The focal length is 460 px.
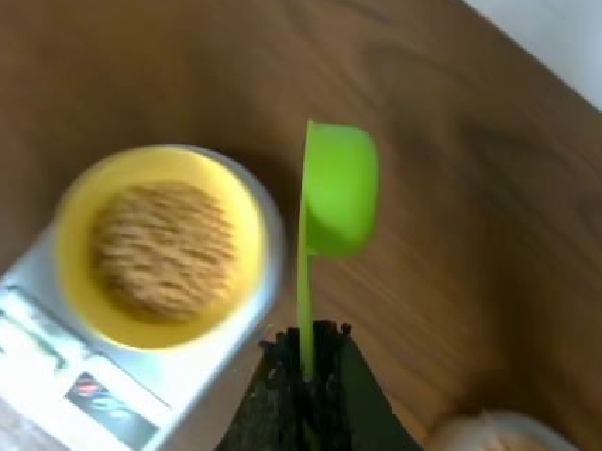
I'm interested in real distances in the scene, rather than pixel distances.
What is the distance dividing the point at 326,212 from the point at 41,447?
31.0cm

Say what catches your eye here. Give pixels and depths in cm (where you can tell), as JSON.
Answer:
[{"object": "clear tub", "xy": [513, 448]}, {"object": "yellow bowl", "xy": [74, 231], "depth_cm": 27.4}, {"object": "green scoop", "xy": [336, 188], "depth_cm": 12.9}]

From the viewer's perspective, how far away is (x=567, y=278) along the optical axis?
1.326ft

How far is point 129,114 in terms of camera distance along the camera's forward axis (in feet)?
1.164

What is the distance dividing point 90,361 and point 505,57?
1.414 ft

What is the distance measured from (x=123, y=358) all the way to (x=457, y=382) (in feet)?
0.850

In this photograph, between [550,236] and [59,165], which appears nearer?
[59,165]

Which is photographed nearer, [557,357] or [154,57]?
[154,57]

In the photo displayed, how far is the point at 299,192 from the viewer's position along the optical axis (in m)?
0.371

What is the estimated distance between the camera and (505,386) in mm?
382

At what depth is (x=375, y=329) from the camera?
0.368 meters

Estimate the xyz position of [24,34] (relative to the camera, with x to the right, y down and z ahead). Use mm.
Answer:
(-215, -149, 348)

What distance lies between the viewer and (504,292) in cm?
39.2

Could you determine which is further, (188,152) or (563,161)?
(563,161)

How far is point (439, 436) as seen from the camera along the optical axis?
34.8 centimetres

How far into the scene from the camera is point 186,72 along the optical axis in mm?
367

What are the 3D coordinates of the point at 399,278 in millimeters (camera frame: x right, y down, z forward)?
(81, 43, 377)

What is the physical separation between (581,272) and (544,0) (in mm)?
259
